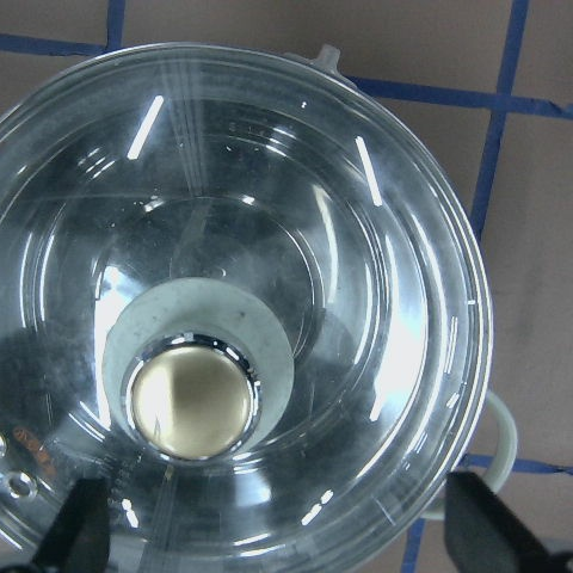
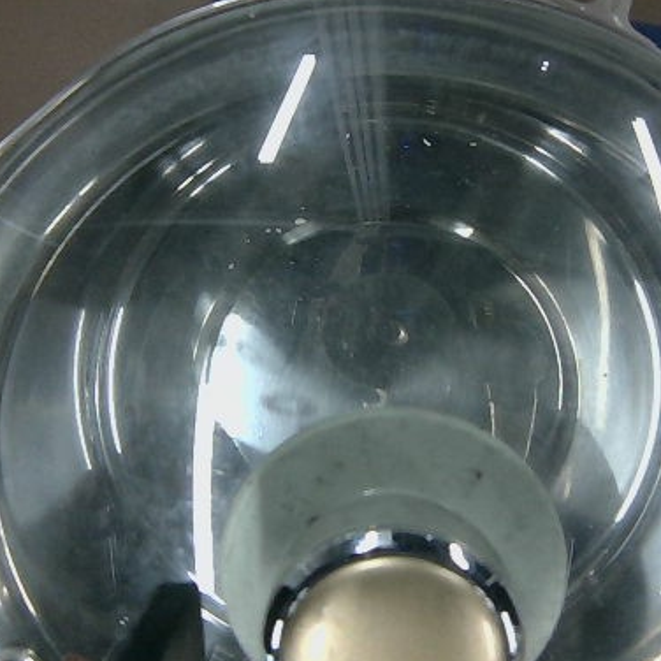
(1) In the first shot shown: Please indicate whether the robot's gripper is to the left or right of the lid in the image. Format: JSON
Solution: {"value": "right"}
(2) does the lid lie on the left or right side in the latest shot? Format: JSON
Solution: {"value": "right"}
